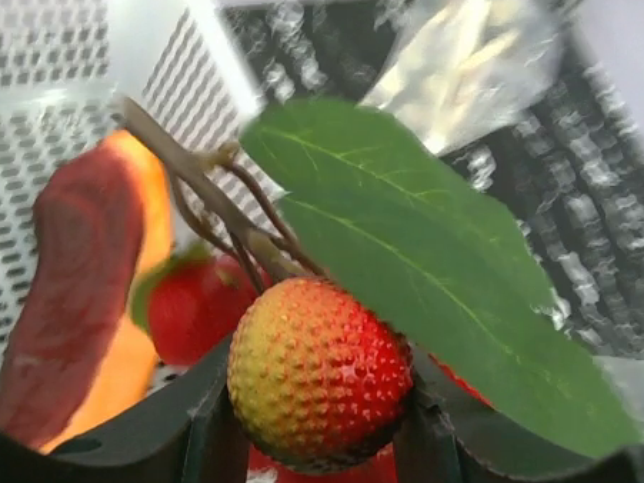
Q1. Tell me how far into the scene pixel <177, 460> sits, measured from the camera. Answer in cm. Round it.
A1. 7cm

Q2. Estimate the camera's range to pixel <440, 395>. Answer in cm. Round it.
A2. 10cm

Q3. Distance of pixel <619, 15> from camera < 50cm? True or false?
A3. false

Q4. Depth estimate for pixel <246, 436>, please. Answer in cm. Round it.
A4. 11cm

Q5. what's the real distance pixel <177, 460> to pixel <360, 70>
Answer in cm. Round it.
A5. 49cm

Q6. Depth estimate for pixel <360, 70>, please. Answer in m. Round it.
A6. 0.52m

